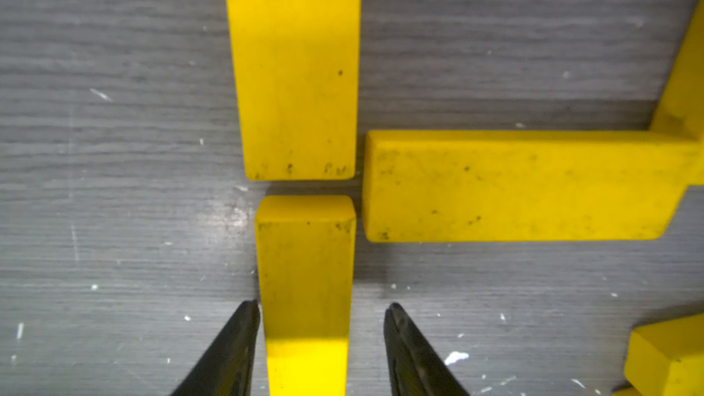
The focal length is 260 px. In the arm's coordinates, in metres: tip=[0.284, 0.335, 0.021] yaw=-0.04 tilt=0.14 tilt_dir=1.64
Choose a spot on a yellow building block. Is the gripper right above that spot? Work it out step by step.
Yellow building block: pixel (305, 228)
Going straight down, the gripper lands at: (334, 313)
Offset right in the image ≈ -0.008 m
Offset up in the image ≈ 0.042 m
Image right, in the arm's axes = (cos(yaw), sin(yaw)) = (cos(-0.04), sin(-0.04)) = (0.999, -0.040)
Image up, in the arm's axes = (-sin(yaw), cos(yaw)) = (0.040, 0.999)
Move = offset right * image right + offset up * image up = -0.008 * (0.999, -0.040) + 0.042 * (0.040, 0.999) = (-0.006, 0.042) m
Goal = tip + move = (0.284, 0.335) + (-0.006, 0.042) = (0.278, 0.377) m
Distance to move = sqrt((-0.006)^2 + 0.042^2) = 0.042 m
Lined up (within 0.02 m)? 0.042 >= 0.02, so no
